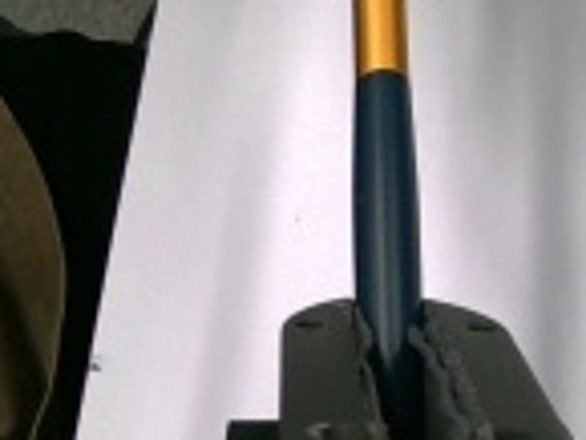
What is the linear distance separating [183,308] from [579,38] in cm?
12.2

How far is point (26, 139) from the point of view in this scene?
1.135ft

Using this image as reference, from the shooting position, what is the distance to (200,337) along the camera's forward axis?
20.1cm

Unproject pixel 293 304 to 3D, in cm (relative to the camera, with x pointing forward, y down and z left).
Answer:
(20.2, 2.0, 0.0)

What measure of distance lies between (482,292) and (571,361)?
0.081 ft

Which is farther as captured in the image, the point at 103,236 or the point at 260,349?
the point at 103,236

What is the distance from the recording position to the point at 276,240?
0.211 metres

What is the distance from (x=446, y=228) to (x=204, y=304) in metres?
0.060

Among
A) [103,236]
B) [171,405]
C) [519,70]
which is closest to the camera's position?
[171,405]

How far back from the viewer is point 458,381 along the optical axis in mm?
82

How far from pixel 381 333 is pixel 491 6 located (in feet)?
0.538

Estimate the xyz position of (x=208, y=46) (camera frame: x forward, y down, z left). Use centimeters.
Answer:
(24.3, -4.6, 2.3)

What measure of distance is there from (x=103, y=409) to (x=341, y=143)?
3.43 inches

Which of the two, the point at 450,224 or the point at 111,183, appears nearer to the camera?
the point at 450,224

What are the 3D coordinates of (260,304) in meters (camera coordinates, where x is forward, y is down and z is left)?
(0.203, 0.020, 0.007)

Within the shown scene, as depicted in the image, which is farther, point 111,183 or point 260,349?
point 111,183

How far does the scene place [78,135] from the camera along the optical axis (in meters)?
0.348

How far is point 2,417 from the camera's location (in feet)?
1.009

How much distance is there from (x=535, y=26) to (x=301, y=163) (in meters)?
0.072

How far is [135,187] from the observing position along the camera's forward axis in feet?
0.733

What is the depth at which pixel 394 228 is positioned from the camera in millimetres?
99

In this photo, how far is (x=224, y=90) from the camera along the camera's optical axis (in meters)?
0.235

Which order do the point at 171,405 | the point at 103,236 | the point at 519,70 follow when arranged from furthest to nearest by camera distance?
the point at 103,236
the point at 519,70
the point at 171,405
